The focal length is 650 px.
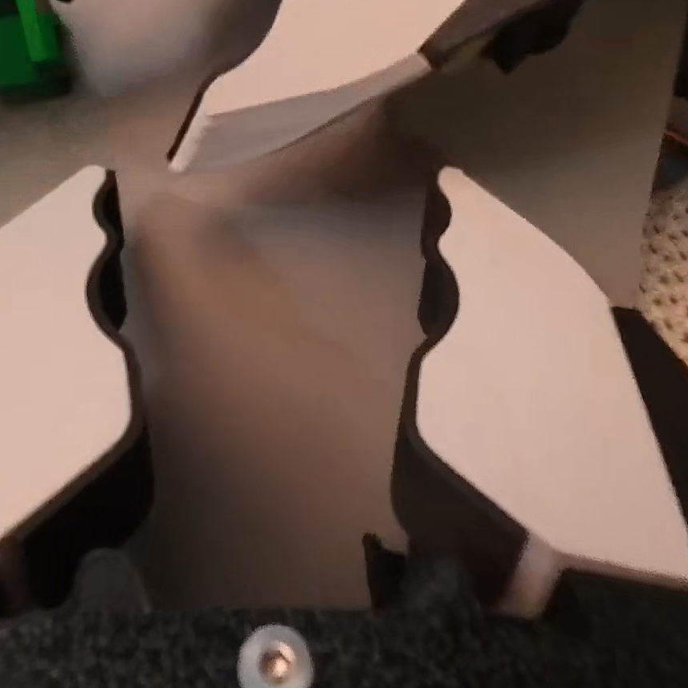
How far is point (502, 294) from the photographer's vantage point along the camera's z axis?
9.6cm

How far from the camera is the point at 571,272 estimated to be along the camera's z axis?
10.2 centimetres

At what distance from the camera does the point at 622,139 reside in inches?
6.83

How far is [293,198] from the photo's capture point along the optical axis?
15.5cm

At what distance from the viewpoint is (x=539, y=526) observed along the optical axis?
0.071 metres

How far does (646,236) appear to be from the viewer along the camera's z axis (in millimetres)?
242

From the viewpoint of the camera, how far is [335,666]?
0.183 ft

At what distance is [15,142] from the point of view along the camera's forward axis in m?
0.145

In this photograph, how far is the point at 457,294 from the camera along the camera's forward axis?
0.313 ft
